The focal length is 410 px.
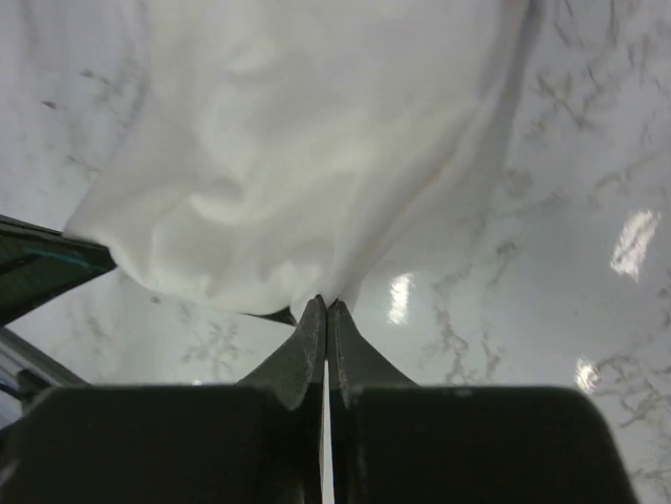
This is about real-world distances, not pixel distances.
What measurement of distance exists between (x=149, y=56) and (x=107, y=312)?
234mm

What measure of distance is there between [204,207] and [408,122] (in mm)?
120

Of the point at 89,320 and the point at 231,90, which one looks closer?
the point at 231,90

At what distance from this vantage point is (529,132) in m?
0.173

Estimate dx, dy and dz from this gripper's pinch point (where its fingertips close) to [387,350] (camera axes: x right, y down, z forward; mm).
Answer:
(33, 35, 86)

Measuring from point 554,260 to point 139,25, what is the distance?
29.4 cm

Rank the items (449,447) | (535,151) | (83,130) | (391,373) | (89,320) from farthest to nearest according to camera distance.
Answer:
(89,320) → (83,130) → (535,151) → (391,373) → (449,447)

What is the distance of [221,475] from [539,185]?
18.2cm

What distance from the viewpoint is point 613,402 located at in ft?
0.593

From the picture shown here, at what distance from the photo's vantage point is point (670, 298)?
0.162m

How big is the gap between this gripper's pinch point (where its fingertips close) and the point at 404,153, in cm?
8.6

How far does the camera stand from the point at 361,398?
0.036 meters

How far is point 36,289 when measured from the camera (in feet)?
0.692

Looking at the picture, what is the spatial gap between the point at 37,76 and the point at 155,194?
0.232 m

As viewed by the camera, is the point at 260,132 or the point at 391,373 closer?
the point at 391,373

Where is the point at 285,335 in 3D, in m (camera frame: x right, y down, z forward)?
(-0.032, 0.055, 0.273)

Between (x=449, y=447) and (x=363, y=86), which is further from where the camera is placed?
(x=363, y=86)

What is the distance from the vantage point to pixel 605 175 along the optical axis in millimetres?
163

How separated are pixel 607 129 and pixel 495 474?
17.4 cm

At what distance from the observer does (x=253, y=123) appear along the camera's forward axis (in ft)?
0.761

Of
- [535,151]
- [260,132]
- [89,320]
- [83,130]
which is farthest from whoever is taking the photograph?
[89,320]

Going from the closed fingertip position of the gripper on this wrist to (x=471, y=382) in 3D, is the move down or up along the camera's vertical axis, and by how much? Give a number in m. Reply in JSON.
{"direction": "down", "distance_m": 0.047}

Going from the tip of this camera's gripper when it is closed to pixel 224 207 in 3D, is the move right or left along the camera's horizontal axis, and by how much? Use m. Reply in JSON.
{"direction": "left", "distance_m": 0.060}

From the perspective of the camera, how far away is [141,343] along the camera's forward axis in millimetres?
366

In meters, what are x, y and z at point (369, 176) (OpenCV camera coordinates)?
(0.017, -0.037, 0.198)

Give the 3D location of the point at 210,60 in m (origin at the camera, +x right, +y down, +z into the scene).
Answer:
(-0.074, -0.116, 0.245)

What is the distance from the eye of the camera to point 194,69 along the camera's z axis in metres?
0.253
